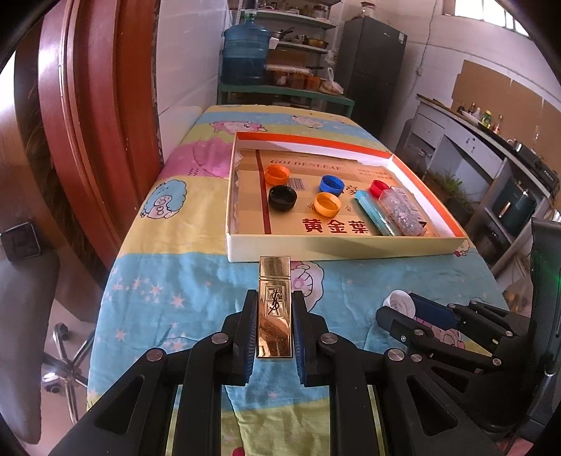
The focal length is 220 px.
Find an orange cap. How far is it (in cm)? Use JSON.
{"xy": [326, 203], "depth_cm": 24.5}
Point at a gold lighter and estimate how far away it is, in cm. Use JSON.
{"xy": [275, 298], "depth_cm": 11.4}
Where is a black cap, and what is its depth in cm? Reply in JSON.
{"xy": [283, 198], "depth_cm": 22.9}
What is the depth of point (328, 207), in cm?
24.2
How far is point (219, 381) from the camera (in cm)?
6.3
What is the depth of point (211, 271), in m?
0.170
